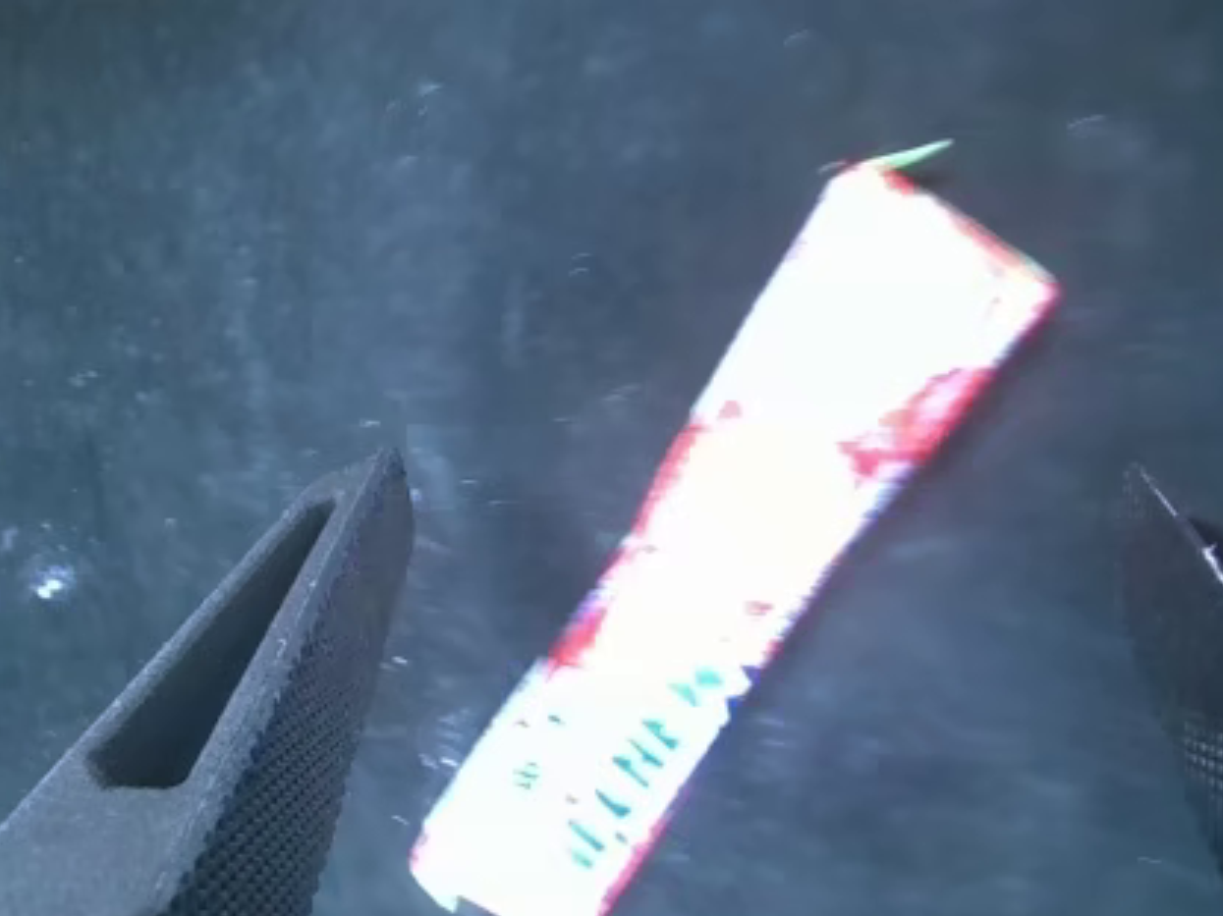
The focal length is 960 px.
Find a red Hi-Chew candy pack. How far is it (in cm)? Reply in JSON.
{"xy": [903, 298], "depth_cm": 12.1}
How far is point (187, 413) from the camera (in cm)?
15.0
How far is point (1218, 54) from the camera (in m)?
0.126
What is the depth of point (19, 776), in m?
0.172
